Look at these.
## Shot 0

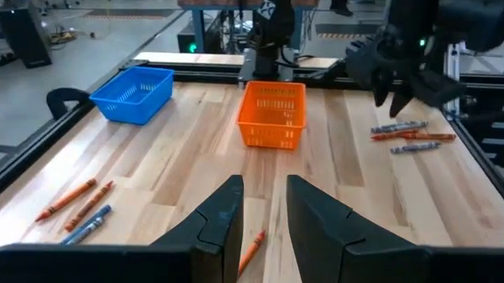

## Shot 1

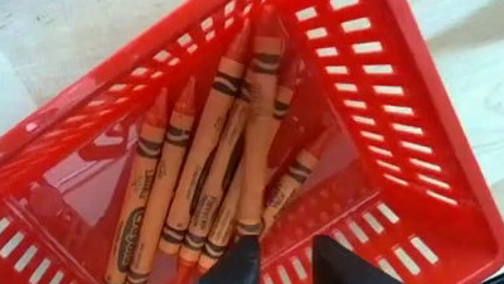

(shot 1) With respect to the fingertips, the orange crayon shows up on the left side of the frame.
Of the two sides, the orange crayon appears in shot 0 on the left.
